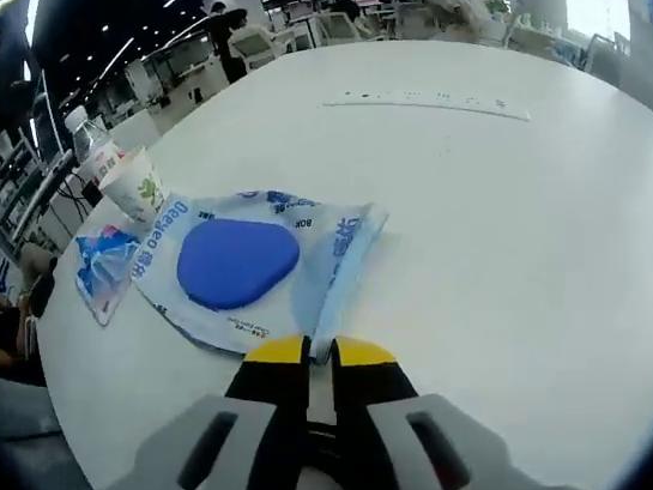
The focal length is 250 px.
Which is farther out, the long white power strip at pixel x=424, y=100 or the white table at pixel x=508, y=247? long white power strip
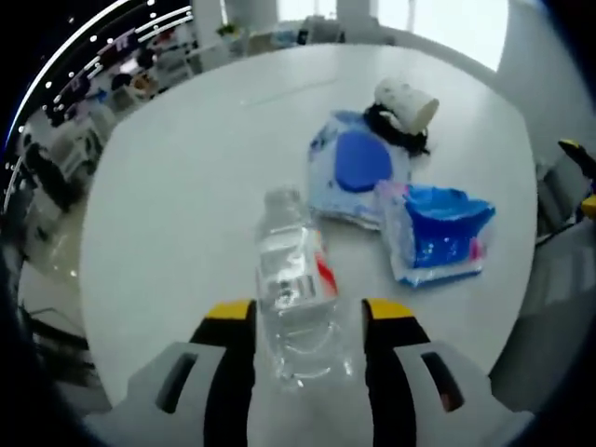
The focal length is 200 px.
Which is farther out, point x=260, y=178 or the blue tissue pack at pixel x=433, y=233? point x=260, y=178
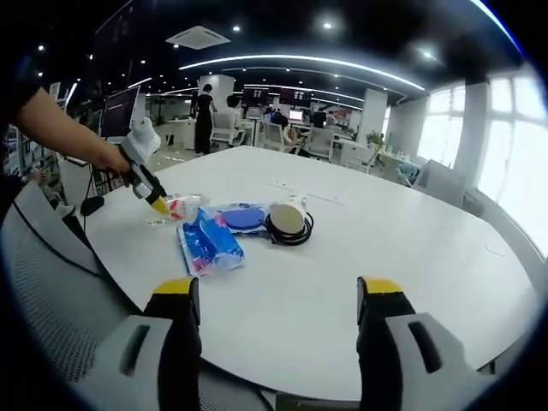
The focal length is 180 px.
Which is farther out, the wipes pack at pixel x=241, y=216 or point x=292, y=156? point x=292, y=156
